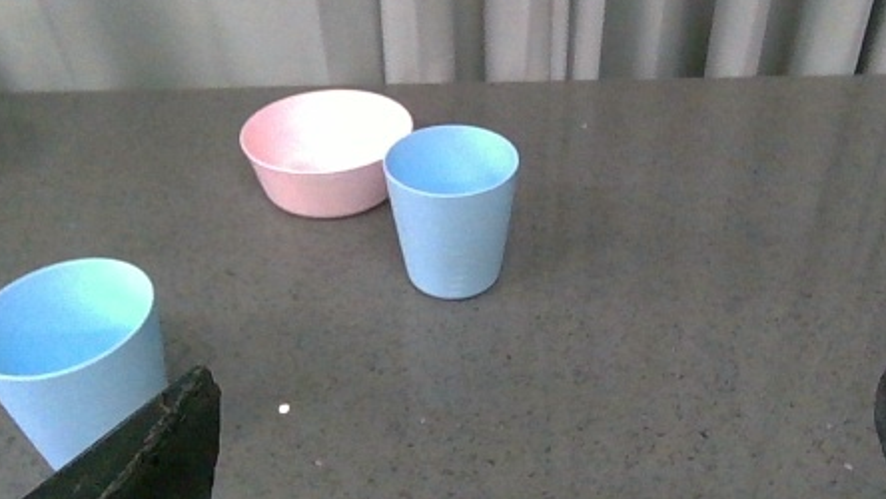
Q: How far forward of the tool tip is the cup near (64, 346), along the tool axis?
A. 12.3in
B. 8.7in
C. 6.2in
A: B.
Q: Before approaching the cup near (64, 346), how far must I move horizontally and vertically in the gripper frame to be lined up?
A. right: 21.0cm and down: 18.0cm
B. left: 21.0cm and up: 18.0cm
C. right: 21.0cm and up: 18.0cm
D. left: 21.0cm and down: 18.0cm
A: D.
